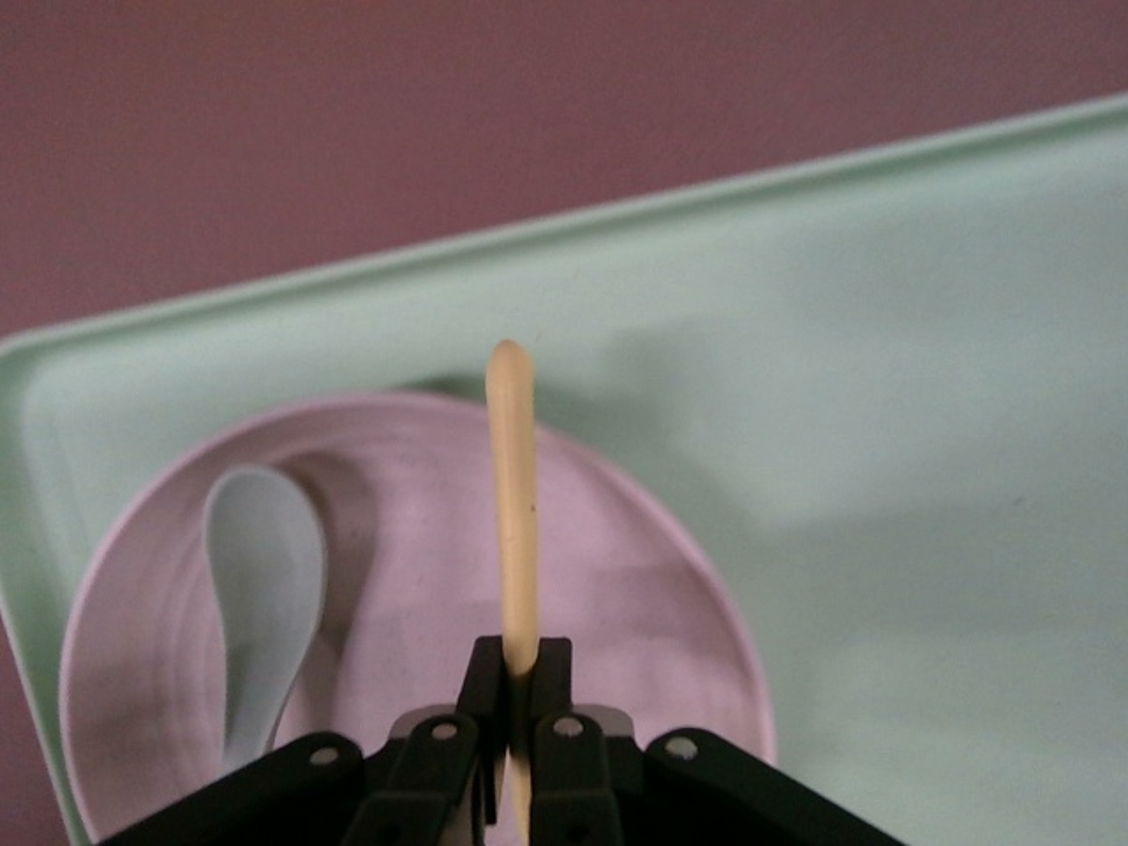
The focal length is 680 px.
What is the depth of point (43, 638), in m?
0.217
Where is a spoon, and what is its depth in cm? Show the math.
Pixel: (265, 536)
Opposite edges: (259, 467), (279, 720)
Size in pixels = √((279 − 259)² + (720 − 467)²) = 254 px
Actual size ≈ 7.3 cm
Depth = focal length × actual size ÷ size in pixels = 680 × 7.3 ÷ 254 = 19.5 cm
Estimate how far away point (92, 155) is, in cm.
20.0
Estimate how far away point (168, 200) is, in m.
0.200
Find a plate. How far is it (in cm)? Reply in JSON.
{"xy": [393, 466], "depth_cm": 19.6}
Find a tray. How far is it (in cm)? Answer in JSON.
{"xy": [855, 360], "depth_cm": 18.3}
